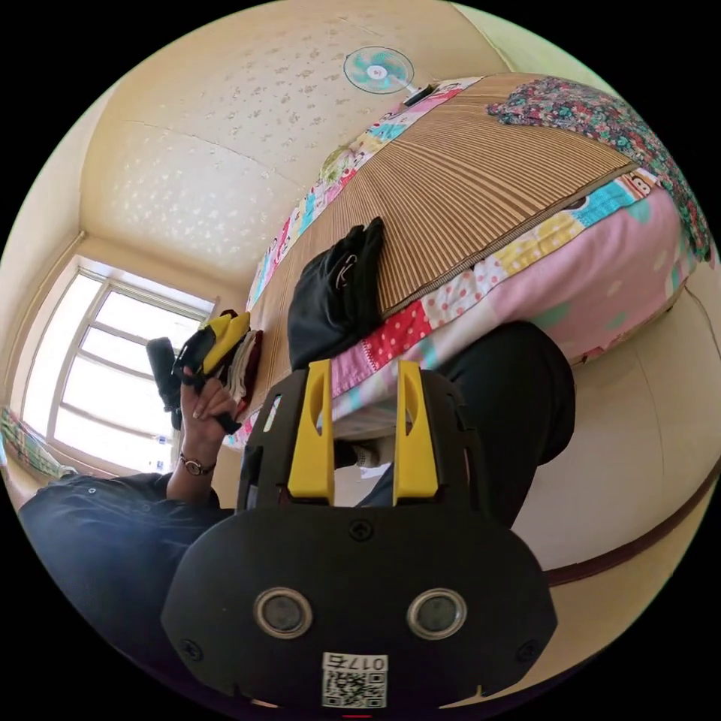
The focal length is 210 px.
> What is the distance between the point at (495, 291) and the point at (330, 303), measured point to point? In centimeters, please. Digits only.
28
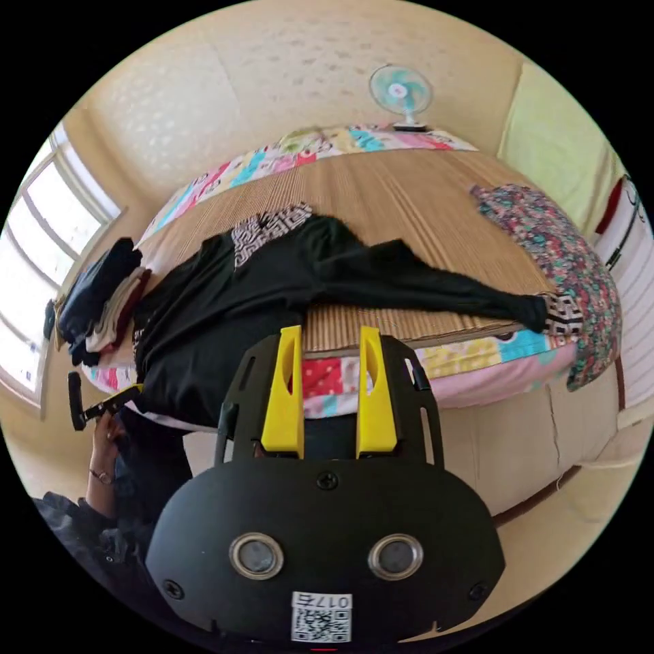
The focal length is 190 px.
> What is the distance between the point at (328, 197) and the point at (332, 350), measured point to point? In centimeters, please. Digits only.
48
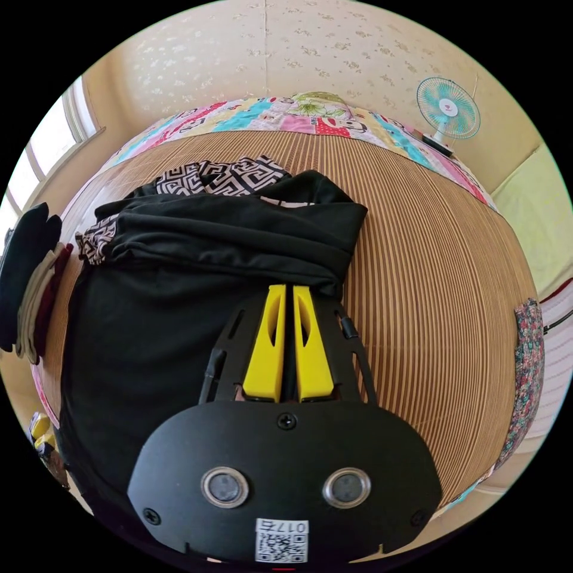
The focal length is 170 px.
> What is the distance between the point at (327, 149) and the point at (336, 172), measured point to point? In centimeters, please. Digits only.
13
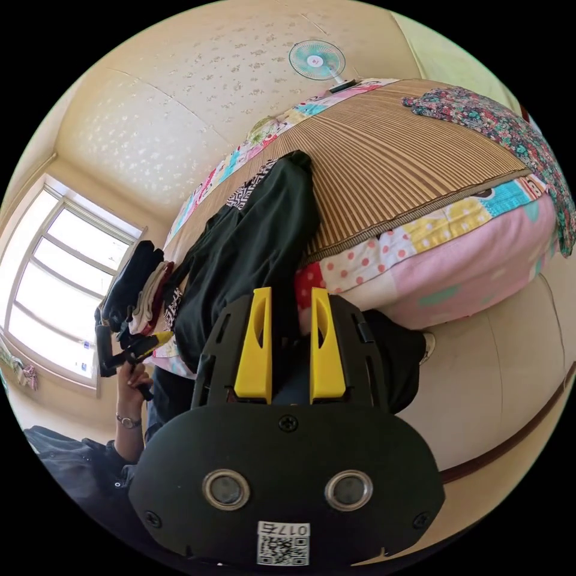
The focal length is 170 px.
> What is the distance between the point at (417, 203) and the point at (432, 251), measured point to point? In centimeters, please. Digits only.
8
